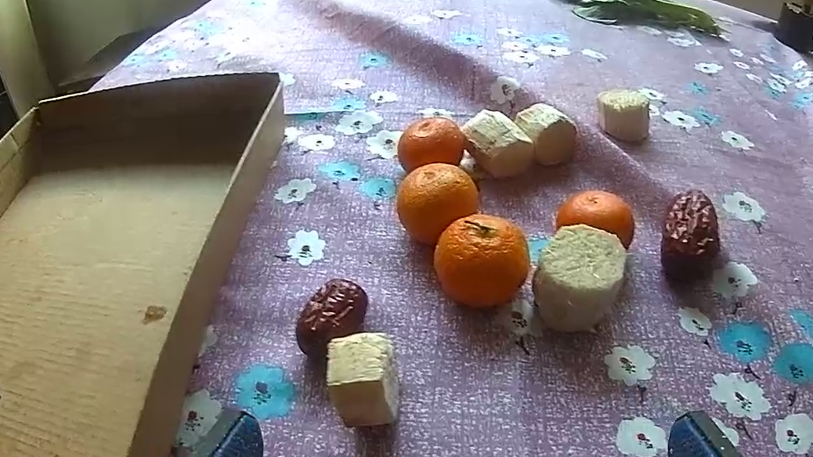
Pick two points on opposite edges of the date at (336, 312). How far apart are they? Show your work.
Actual span ≈ 3.1 cm
Endpoints: (298, 344), (364, 290)
Span in the image = sqrt((364 - 298)^2 + (344 - 290)^2) = 85 px
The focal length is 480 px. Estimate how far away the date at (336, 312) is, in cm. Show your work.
Depth = focal length * actual span / span in the image = 480 * 3.1 / 85 = 17.5 cm
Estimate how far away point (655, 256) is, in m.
0.212
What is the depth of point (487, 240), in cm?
17.5
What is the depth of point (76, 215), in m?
0.206
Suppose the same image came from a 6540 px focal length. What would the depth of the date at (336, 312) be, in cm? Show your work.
Depth = focal length * actual span / span in the image = 6540 * 3.1 / 85 = 238.5 cm
